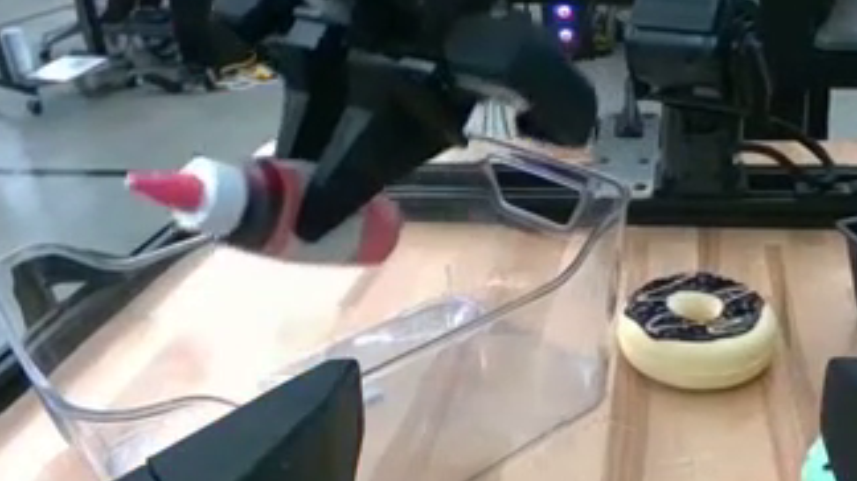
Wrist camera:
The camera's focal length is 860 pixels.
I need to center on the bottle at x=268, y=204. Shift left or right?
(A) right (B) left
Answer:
(B) left
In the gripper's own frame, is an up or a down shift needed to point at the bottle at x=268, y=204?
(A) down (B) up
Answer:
(A) down
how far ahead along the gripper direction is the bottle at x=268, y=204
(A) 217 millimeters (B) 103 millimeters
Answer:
(A) 217 millimeters
